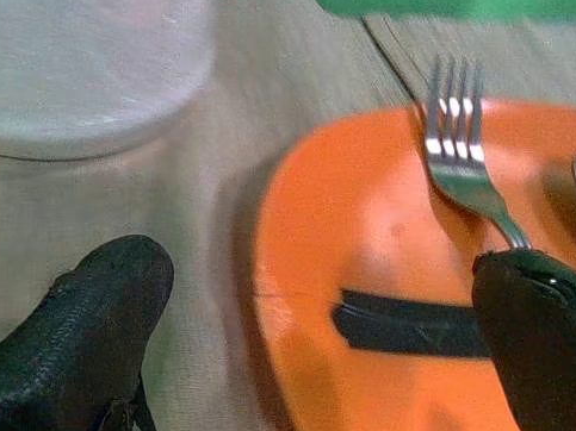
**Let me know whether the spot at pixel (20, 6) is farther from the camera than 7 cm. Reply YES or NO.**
YES

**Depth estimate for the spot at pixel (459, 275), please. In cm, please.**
Maybe 15.9 cm.

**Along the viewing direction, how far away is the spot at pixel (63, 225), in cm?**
Estimated at 14.6 cm.

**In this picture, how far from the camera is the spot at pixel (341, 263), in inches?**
I'd estimate 5.8 in.

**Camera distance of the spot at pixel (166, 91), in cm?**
Around 15.5 cm.

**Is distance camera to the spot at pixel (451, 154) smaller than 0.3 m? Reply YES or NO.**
YES

